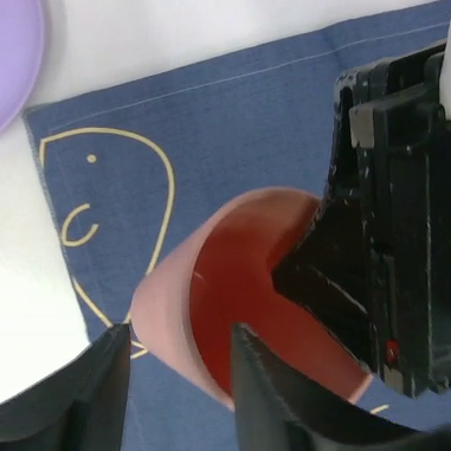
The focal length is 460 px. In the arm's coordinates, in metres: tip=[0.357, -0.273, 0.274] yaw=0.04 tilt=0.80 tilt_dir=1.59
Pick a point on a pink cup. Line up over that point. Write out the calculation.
Pink cup: pixel (182, 297)
Going straight down, the gripper lands at: (179, 328)
Offset right in the picture ≈ 0.001 m
Offset up in the picture ≈ 0.011 m
Picture right, in the arm's axes = (cos(yaw), sin(yaw)) = (cos(0.04), sin(0.04)) = (0.999, 0.040)
Picture up, in the arm's axes = (-sin(yaw), cos(yaw)) = (-0.040, 0.999)
Move = offset right × picture right + offset up × picture up = 0.001 × (0.999, 0.040) + 0.011 × (-0.040, 0.999) = (0.001, 0.011) m
New position = tip + move = (0.357, -0.273) + (0.001, 0.011) = (0.358, -0.262) m
Length of the move = √(0.001² + 0.011²) = 0.011 m
Lined up before moving (within 0.02 m)? 0.011 < 0.02, so yes
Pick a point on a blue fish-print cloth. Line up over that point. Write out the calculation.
Blue fish-print cloth: pixel (203, 133)
Going straight down, the gripper lands at: (179, 328)
Offset right in the picture ≈ 0.021 m
Offset up in the picture ≈ 0.122 m
Picture right, in the arm's axes = (cos(yaw), sin(yaw)) = (cos(0.04), sin(0.04)) = (0.999, 0.040)
Picture up, in the arm's axes = (-sin(yaw), cos(yaw)) = (-0.040, 0.999)
Move = offset right × picture right + offset up × picture up = 0.021 × (0.999, 0.040) + 0.122 × (-0.040, 0.999) = (0.016, 0.123) m
New position = tip + move = (0.357, -0.273) + (0.016, 0.123) = (0.373, -0.150) m
Length of the move = √(0.016² + 0.123²) = 0.124 m
Lined up before moving (within 0.02 m)? 0.124 ≥ 0.02, so no
